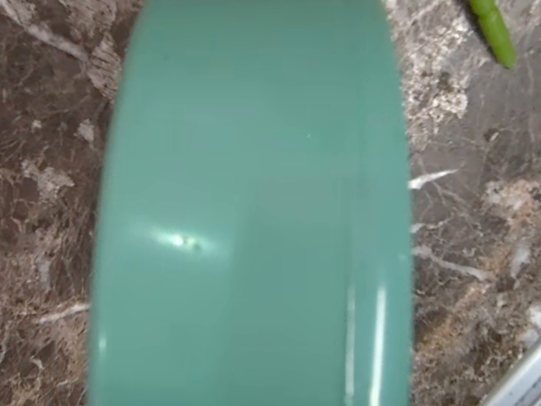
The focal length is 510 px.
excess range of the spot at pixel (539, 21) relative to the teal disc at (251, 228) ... 10.6 cm
